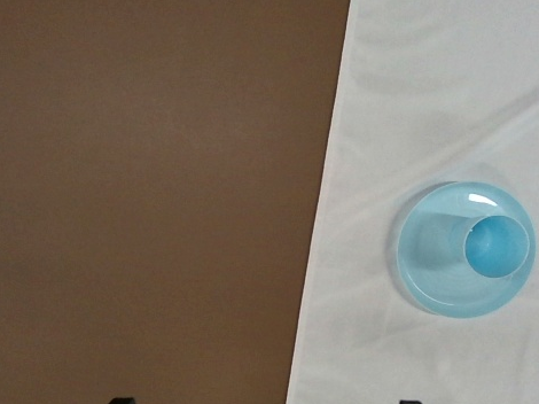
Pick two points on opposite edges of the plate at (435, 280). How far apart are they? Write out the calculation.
Actual span ≈ 18.5 cm
Edge pixels: (463, 181), (463, 317)
Span in pixels = 317 - 181 = 136 px
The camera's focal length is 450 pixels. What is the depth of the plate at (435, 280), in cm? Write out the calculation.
Depth = focal length * actual span / span in pixels = 450 * 18.5 / 136 = 61.2 cm
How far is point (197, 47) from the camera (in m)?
0.573
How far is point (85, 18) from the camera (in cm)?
57.1
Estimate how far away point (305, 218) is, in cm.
60.6
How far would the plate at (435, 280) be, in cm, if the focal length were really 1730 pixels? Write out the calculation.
Depth = focal length * actual span / span in pixels = 1730 * 18.5 / 136 = 235.3 cm
